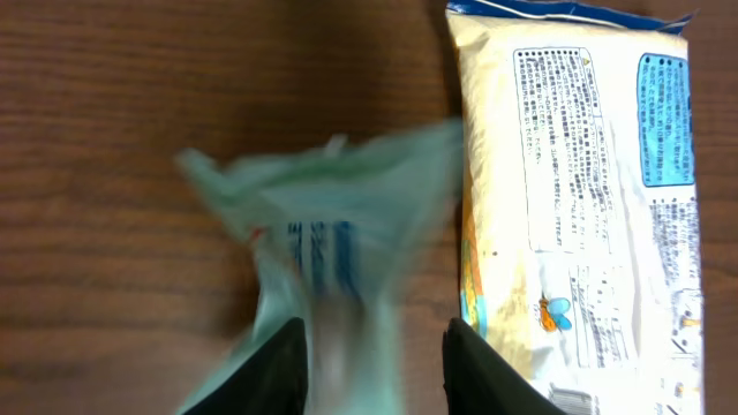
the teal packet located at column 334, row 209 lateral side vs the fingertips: left
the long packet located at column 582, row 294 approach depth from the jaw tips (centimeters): 5.2
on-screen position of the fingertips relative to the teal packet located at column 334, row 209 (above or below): below
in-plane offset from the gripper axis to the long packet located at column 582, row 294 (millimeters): 88 right and 27 down
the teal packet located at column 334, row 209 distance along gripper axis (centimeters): 7.7
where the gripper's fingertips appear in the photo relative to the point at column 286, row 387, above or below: above
